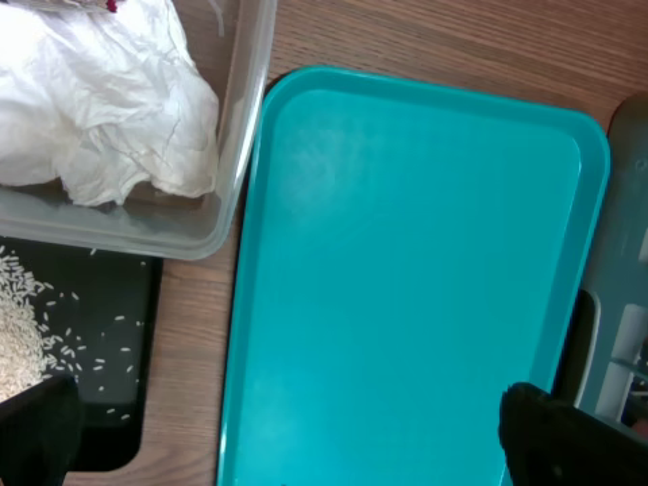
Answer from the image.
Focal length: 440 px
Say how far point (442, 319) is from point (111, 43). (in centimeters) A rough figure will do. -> 33 cm
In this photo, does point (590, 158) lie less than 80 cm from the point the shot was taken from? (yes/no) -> Yes
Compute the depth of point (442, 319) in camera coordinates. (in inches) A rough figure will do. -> 15 in
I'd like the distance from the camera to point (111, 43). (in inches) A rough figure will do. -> 11 in
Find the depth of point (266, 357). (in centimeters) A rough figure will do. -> 36 cm
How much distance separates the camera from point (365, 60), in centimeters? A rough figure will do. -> 33 cm
